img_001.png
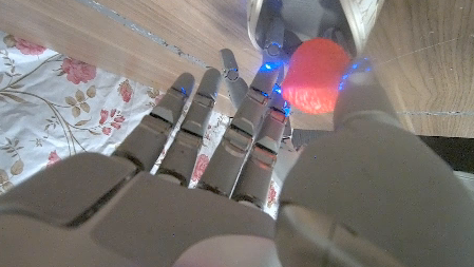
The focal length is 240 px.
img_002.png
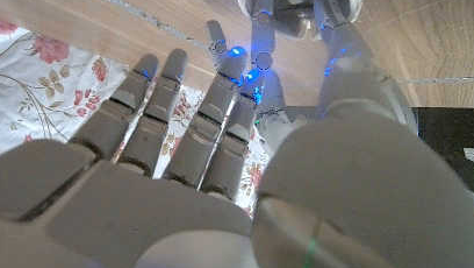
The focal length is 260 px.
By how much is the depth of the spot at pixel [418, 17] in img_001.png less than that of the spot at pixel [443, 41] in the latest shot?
130mm
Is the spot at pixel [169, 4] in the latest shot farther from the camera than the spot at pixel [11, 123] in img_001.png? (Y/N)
N
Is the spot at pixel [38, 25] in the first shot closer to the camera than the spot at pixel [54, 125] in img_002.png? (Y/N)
Y
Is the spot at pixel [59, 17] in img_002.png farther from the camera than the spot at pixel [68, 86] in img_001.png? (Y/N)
N
